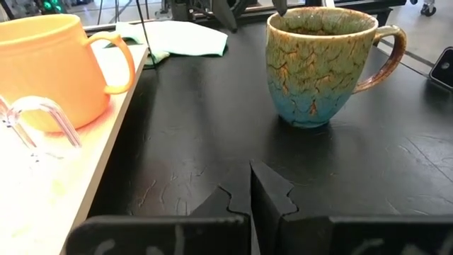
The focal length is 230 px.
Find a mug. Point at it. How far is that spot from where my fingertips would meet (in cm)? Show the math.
Where the fingertips would meet: at (249, 170), depth ≈ 11.0 cm
Mug: at (319, 67), depth ≈ 20.1 cm
Ahead = object depth - fingertip depth = 20.1 - 11.0 = 9.1 cm
Right of the fingertips ≈ 7.0 cm
Down from the fingertips ≈ -7.4 cm
Total distance = √(ahead² + right² + down²) = √(9.1² + 7.0² + (-7.4)²) = 13.7 cm
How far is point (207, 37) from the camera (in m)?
0.486
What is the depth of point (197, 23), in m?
0.595
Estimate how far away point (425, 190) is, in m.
0.193
